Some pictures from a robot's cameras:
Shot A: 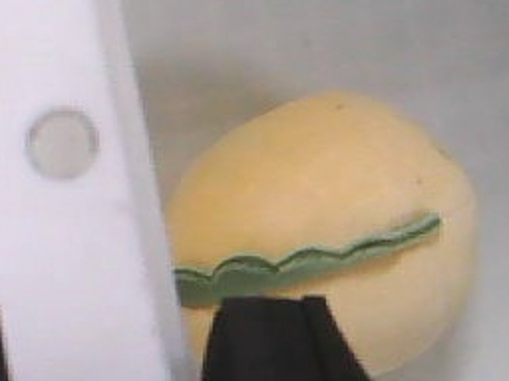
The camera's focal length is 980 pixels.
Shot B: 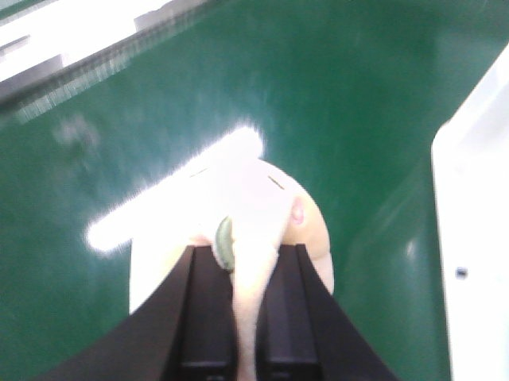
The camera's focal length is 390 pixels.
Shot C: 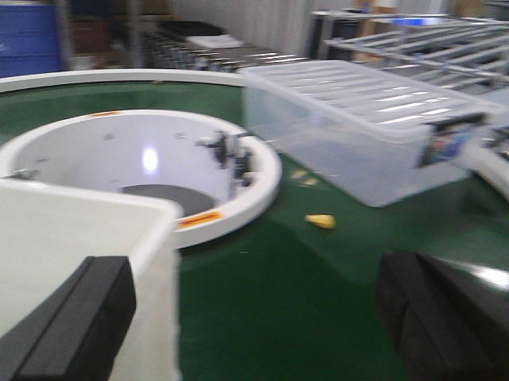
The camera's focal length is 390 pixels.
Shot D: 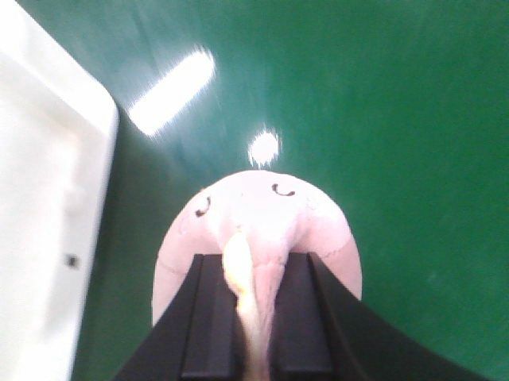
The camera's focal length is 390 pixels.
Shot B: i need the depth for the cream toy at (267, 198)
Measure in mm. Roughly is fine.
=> about 114 mm
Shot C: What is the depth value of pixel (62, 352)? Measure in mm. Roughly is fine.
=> about 82 mm
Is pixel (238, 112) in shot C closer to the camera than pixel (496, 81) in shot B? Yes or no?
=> no
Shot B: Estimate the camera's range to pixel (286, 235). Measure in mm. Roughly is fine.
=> about 113 mm
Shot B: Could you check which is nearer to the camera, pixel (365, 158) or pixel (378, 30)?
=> pixel (365, 158)
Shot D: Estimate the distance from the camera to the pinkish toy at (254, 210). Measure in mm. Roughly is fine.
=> about 114 mm
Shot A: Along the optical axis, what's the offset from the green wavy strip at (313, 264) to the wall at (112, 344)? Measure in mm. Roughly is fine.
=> about -156 mm
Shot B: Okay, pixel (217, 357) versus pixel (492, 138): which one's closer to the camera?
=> pixel (217, 357)
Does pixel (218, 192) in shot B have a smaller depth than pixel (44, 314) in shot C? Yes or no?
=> no
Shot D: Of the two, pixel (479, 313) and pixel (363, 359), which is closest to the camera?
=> pixel (363, 359)
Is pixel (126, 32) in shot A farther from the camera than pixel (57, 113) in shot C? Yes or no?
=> no
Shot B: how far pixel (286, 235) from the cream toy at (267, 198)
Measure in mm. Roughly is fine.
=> about 12 mm
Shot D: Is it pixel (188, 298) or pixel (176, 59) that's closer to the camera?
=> pixel (188, 298)
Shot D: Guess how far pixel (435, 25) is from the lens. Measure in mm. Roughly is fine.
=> about 236 mm
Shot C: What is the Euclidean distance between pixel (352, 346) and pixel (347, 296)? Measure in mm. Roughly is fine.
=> about 89 mm
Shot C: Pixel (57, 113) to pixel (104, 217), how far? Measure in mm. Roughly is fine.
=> about 1006 mm
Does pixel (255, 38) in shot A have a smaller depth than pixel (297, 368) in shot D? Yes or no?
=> no
